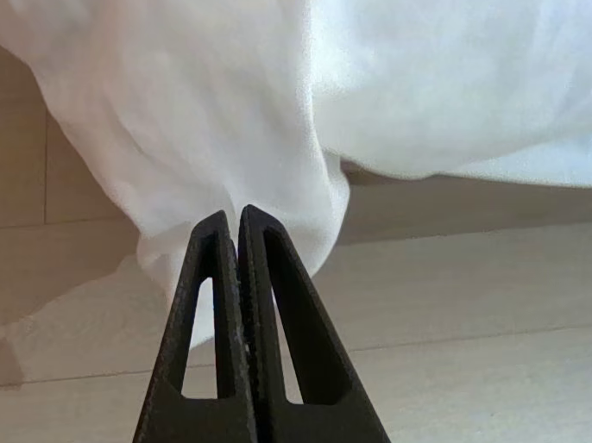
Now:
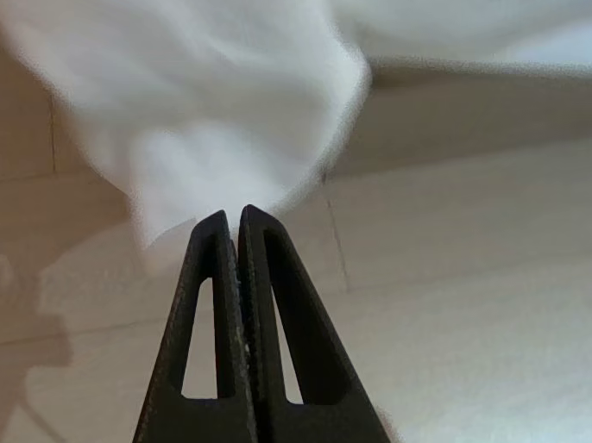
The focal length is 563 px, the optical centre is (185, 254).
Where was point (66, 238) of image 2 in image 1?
[52, 287]
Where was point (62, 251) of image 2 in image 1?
[48, 299]
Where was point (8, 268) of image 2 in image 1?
out of view
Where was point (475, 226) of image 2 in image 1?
[433, 300]
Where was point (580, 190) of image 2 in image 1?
[526, 273]
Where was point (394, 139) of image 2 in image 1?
[363, 215]
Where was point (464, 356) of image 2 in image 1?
[420, 421]
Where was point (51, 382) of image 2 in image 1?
[28, 427]
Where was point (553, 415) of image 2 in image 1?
out of view
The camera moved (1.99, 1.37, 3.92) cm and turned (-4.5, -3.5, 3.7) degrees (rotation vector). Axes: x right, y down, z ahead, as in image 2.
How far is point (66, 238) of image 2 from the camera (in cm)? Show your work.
Same point in image 1: (52, 287)
Lens distortion: small
With the camera's turn undone = (52, 287) rotated by (4.5, 3.5, -3.7) degrees = (89, 250)
Parallax in x = 89 - 66 = 23 px
Pixels from centre = 89 - 185 = -96 px
Depth = (focal length * move right - pixels from centre * move ahead) / parallax = (563 * 1.99 - (-96) * 3.92) / 23 = (1120.37 - (-376.32)) / 23 = 1496.69 / 23 = 65.1 cm
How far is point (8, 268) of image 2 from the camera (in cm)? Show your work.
Same point in image 1: out of view, so can't triangulate
Depth by eye ≈ 64.8 cm
